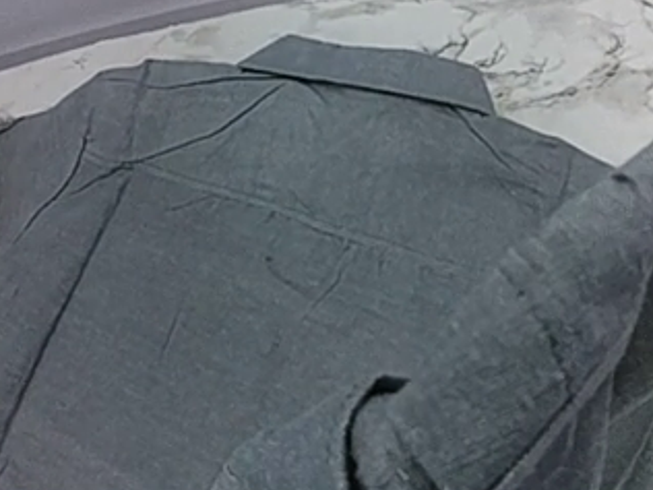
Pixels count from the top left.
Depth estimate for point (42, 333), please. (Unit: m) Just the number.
0.427
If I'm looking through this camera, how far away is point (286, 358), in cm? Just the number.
38.4
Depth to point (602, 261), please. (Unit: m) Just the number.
0.106
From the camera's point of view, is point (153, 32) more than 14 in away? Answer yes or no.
Yes.
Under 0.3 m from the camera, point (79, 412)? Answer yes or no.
No.
